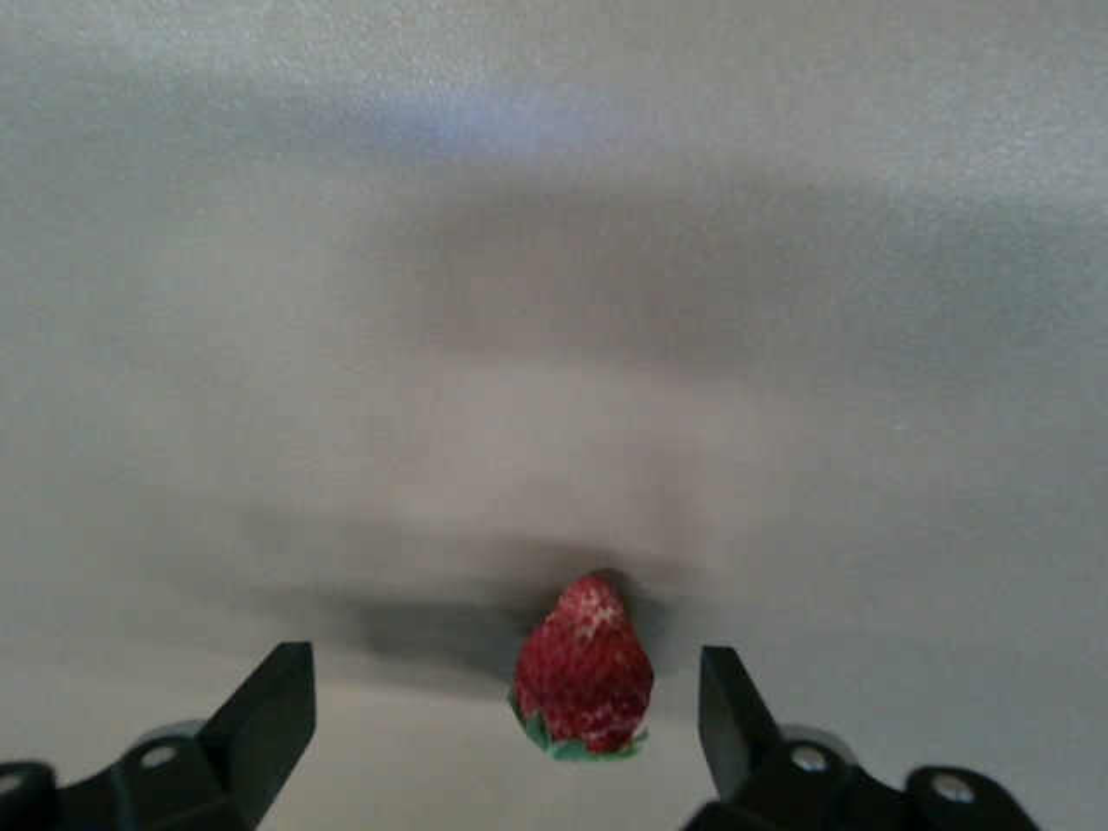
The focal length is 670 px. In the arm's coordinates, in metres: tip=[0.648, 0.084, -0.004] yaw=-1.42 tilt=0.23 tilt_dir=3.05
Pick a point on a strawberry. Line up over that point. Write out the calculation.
Strawberry: at (579, 700)
Where the gripper would land: (514, 662)
Offset right in the picture ≈ 0.016 m
Offset up in the picture ≈ 0.013 m (measured in the arm's xy plane; from this camera angle, the point appears below the landing spot)
Picture right, in the arm's axes = (cos(yaw), sin(yaw)) = (cos(-1.42), sin(-1.42)) = (0.150, -0.989)
Picture up, in the arm's axes = (-sin(yaw), cos(yaw)) = (0.989, 0.150)
Move = offset right × picture right + offset up × picture up = 0.016 × (0.150, -0.989) + 0.013 × (0.989, 0.150) = (0.015, -0.014) m
Goal = tip + move = (0.648, 0.084) + (0.015, -0.014) = (0.663, 0.070) m
Distance to move = √(0.015² + (-0.014)²) = 0.021 m
Lined up before the move (within 0.02 m)? 0.021 ≥ 0.02, so no
